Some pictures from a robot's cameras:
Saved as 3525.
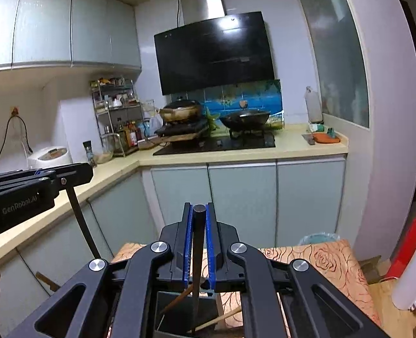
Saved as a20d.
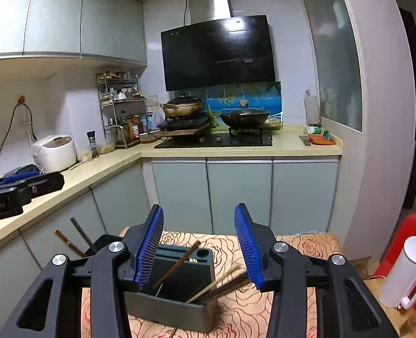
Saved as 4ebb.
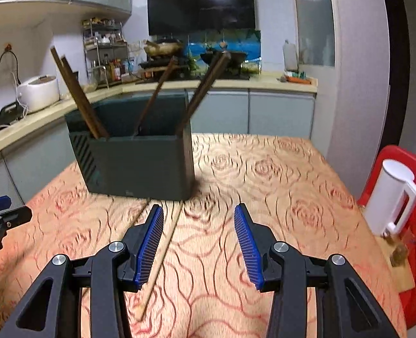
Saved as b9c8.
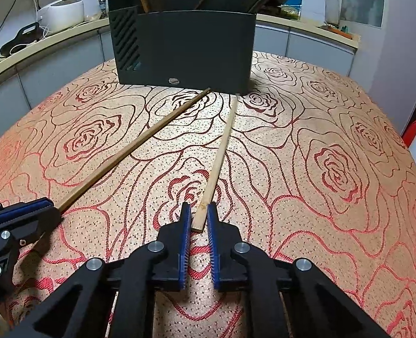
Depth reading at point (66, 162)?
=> approx. 6.3 inches
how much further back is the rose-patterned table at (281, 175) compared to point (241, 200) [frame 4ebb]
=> approx. 2.4 inches
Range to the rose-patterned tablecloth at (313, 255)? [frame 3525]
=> approx. 16.2 inches
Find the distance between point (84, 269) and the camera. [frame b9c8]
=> approx. 2.4 inches
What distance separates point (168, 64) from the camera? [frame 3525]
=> approx. 52.4 inches
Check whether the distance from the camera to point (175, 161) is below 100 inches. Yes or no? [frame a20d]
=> yes
